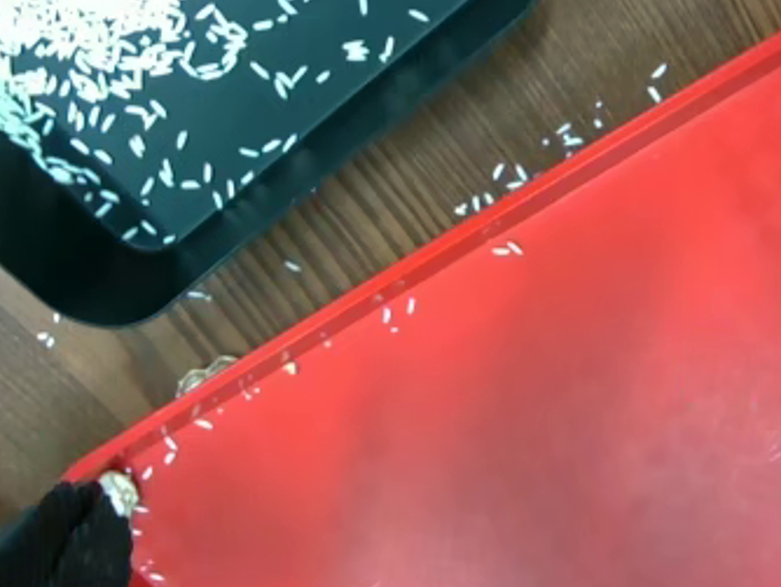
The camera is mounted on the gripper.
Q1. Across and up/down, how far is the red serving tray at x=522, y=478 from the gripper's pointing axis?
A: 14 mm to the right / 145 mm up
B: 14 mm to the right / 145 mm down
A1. B

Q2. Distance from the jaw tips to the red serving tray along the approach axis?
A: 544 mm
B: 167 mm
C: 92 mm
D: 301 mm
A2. B

